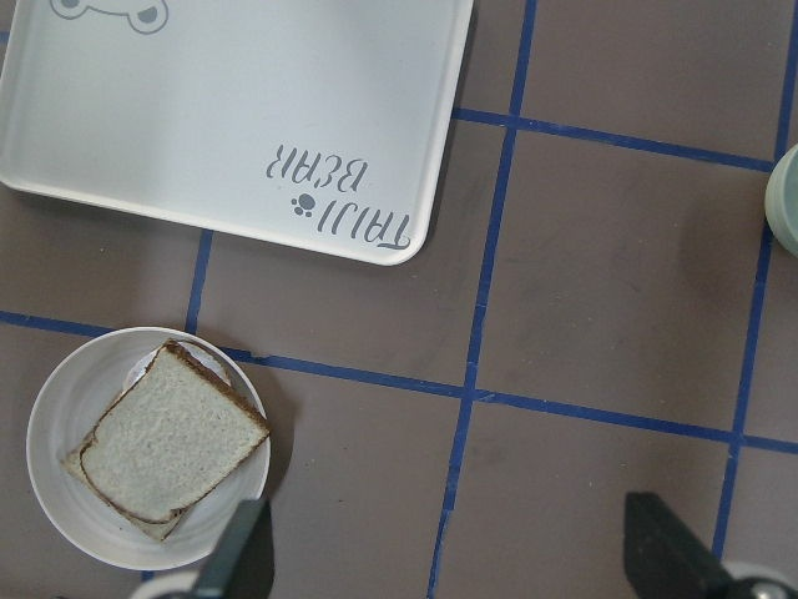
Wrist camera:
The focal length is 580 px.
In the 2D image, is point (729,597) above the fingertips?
No
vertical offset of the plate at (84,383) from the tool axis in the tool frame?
Down: 50 mm
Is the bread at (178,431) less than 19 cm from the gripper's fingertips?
No
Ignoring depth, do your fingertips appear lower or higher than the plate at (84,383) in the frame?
Lower
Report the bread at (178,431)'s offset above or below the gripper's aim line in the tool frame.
Down: 79 mm
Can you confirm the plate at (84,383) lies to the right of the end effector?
No
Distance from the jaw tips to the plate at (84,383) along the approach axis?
Approximately 325 mm
